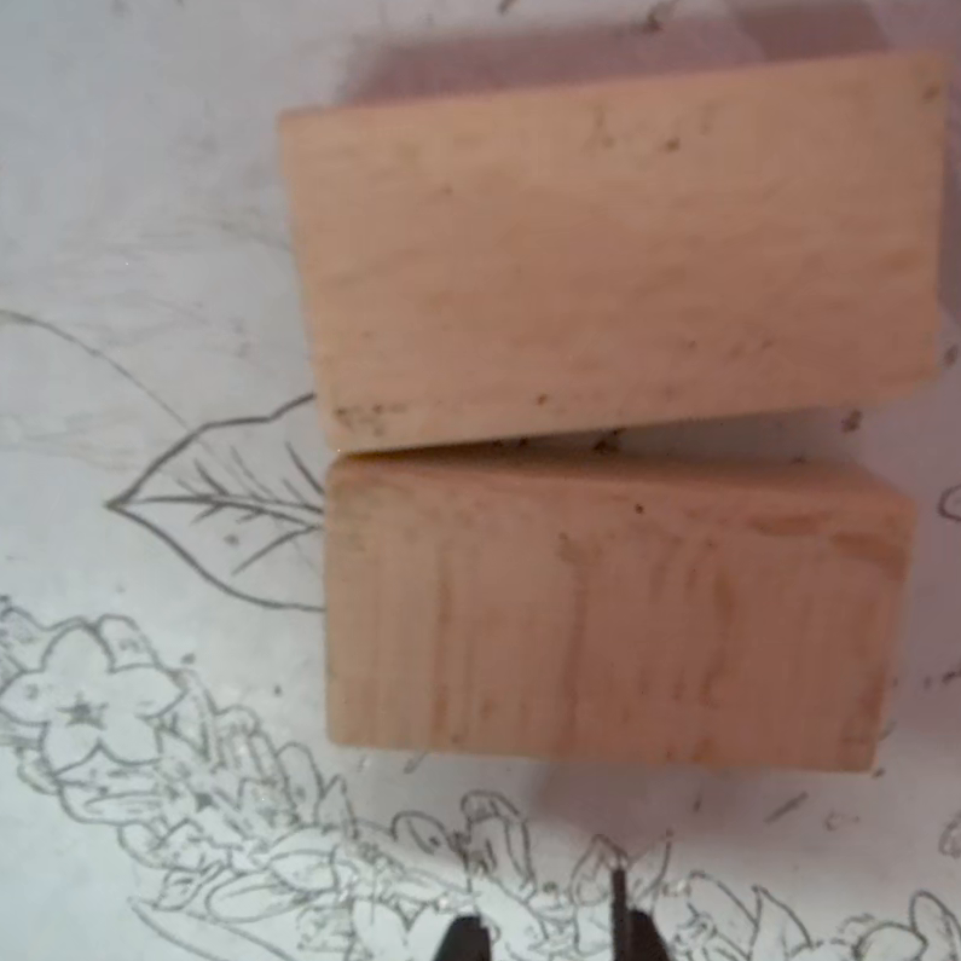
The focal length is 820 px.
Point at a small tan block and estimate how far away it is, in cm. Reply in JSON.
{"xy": [606, 608], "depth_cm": 8.4}
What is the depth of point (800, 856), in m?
0.109
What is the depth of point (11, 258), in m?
0.088
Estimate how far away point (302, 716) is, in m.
0.102
